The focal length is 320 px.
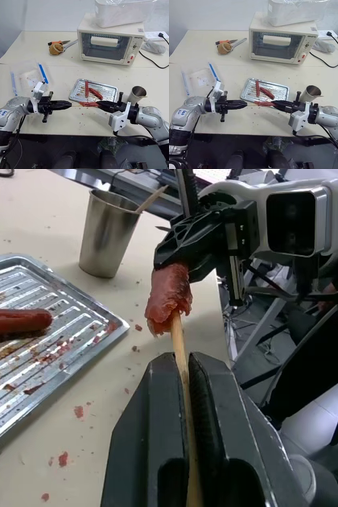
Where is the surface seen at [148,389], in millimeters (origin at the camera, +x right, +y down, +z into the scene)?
(-5, 12, 74)

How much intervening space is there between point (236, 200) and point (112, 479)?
223 millimetres

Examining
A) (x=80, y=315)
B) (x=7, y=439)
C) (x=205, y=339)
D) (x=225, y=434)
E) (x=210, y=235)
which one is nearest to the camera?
(x=225, y=434)

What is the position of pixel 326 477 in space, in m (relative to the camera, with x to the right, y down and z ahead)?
(0.198, 0.177, 0.399)

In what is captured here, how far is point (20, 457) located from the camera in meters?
0.168

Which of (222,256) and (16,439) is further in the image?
(222,256)

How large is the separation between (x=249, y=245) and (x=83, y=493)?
0.192 metres

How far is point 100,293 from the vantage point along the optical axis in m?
0.350

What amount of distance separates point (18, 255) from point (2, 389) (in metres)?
0.178

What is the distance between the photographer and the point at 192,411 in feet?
0.255

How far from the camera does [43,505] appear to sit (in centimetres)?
15.5

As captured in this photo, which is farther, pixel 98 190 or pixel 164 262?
pixel 98 190

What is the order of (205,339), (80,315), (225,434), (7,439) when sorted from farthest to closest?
(205,339)
(80,315)
(7,439)
(225,434)

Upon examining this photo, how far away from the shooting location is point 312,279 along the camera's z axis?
0.235m

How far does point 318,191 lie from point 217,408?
0.605 feet

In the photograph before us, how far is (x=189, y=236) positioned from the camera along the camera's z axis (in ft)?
0.629

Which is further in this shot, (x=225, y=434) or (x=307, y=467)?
(x=307, y=467)

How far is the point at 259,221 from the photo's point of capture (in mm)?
232

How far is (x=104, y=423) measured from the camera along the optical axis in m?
0.210

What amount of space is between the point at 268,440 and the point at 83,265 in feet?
1.180

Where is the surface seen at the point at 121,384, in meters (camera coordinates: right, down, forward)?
(-0.037, 0.036, 0.245)

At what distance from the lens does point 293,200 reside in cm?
20.7

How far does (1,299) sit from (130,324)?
11.7cm
